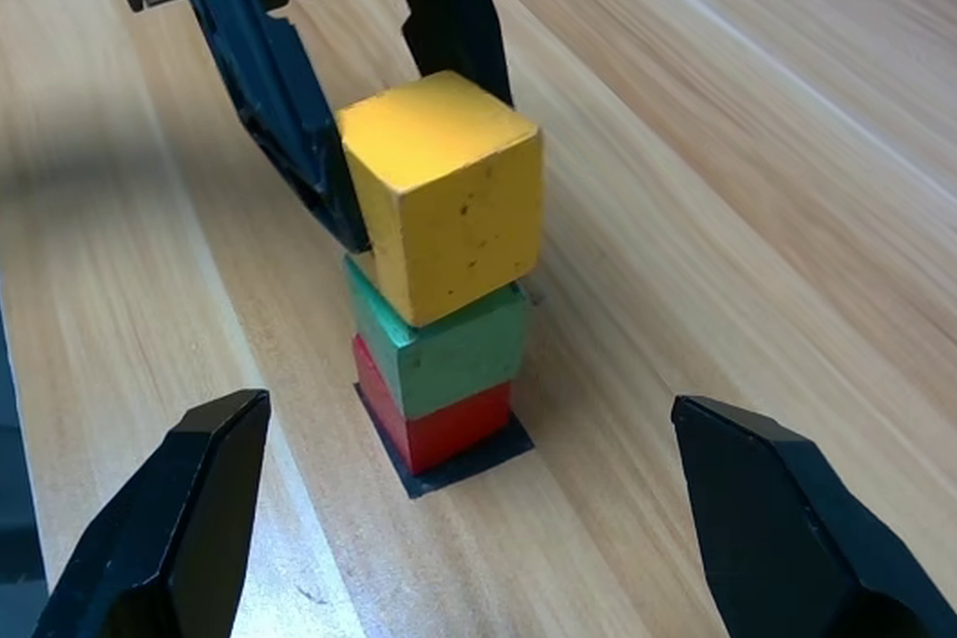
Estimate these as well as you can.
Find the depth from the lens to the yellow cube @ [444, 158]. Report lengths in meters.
That's 0.163 m.
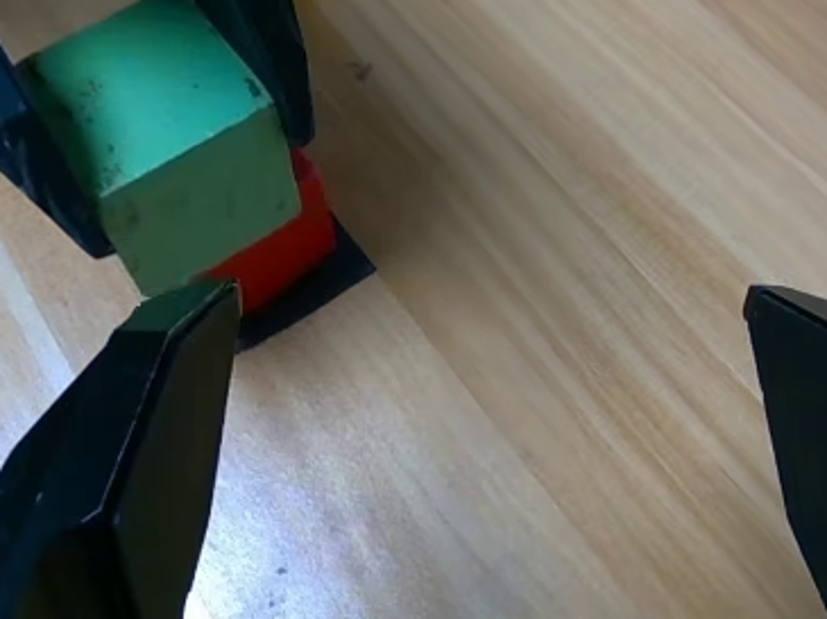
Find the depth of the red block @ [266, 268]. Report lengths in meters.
That's 0.232 m.
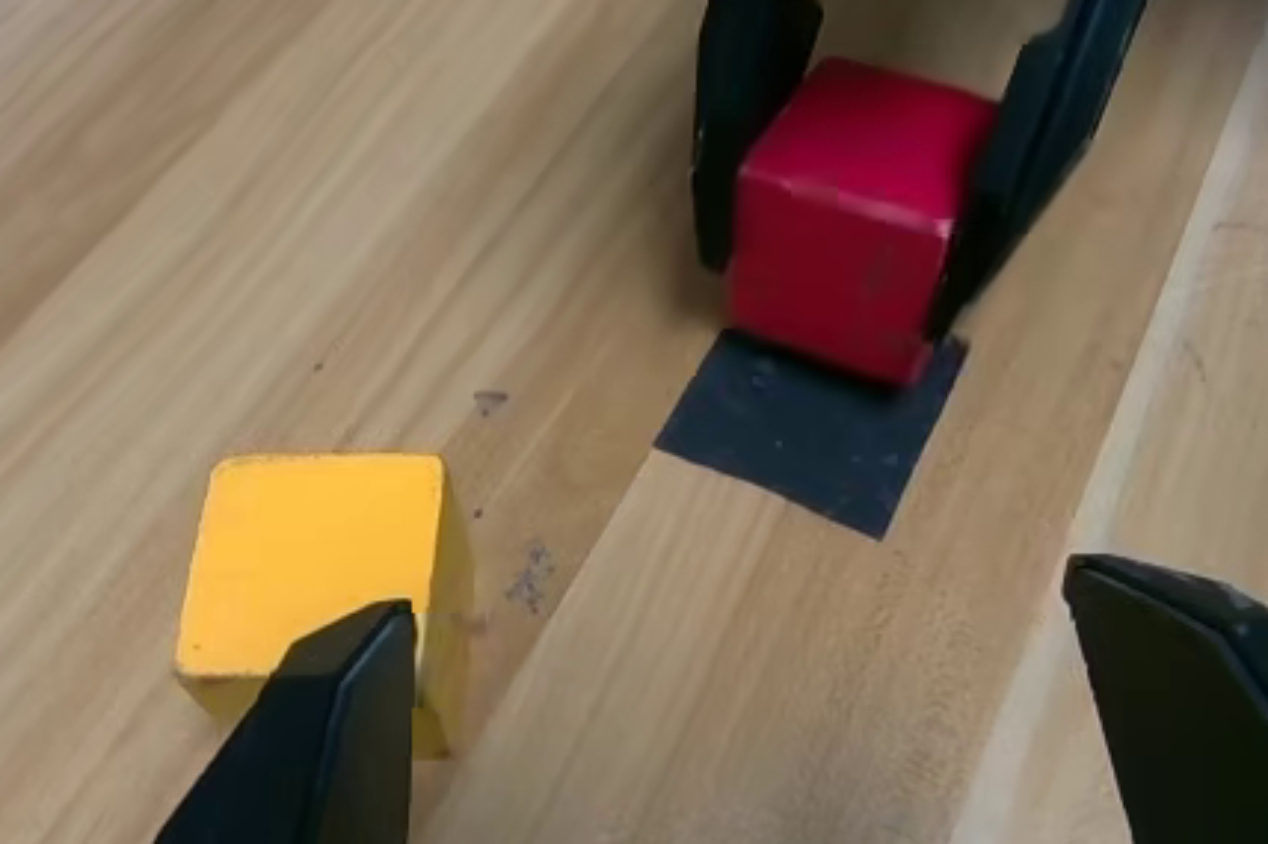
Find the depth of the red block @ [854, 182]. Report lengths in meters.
That's 0.209 m.
